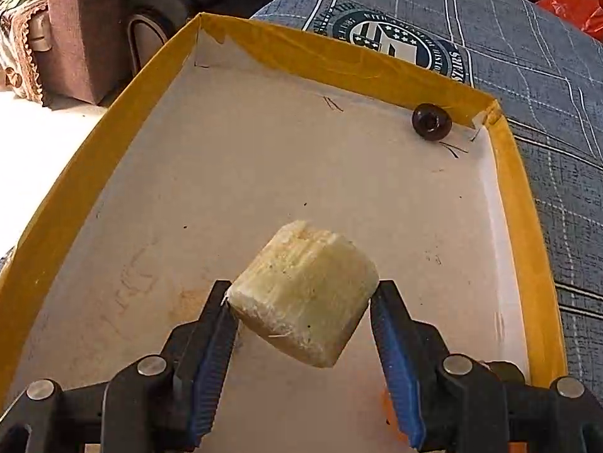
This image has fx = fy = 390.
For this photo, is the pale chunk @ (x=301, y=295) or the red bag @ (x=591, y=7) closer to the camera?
the pale chunk
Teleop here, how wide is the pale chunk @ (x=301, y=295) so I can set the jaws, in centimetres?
3.2 cm
